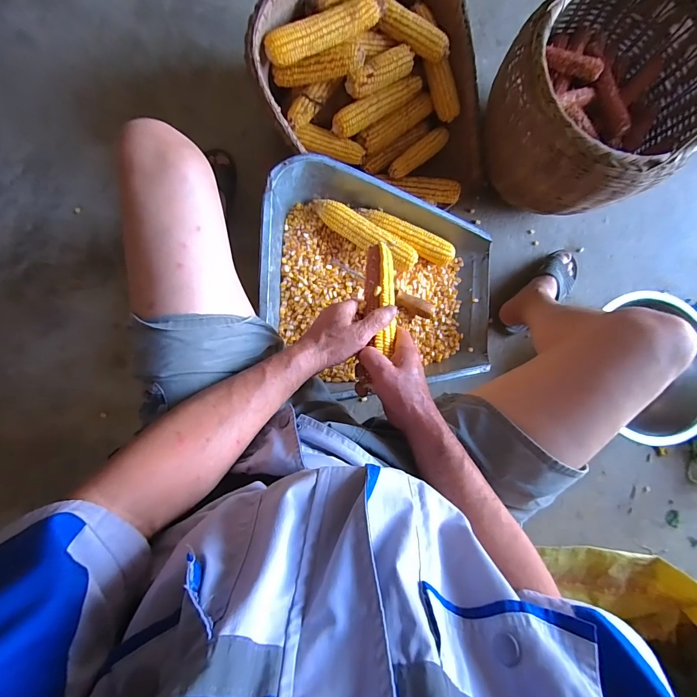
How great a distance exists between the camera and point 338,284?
67.7cm

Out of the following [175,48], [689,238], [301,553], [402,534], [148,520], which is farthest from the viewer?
[689,238]

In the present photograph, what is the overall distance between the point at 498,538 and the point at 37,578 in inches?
13.62

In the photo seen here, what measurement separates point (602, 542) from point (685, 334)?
721 mm

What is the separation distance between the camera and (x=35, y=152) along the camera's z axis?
2.488 feet

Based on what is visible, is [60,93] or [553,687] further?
[60,93]

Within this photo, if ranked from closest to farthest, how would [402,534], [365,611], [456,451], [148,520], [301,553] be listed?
[365,611] → [301,553] → [402,534] → [148,520] → [456,451]

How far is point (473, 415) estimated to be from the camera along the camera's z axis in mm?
434

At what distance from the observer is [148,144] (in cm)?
33.5

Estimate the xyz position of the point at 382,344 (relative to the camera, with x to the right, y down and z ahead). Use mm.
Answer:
(42, -5, 434)

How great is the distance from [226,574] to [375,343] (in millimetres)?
290

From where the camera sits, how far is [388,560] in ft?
0.748

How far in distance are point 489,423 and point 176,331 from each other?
36.3 cm

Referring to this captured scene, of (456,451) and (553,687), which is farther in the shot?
(456,451)

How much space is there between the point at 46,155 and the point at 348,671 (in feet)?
3.454

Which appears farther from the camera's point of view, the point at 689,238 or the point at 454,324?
the point at 689,238

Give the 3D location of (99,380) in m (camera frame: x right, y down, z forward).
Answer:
(-0.564, 0.073, 0.798)

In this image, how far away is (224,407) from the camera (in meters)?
0.338

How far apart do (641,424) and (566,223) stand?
0.526 m

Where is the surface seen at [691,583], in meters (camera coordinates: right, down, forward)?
(0.729, 0.500, 0.749)

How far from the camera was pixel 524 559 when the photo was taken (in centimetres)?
32.6

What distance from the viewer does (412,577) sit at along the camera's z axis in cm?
22.5

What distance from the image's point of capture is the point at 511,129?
2.214 feet
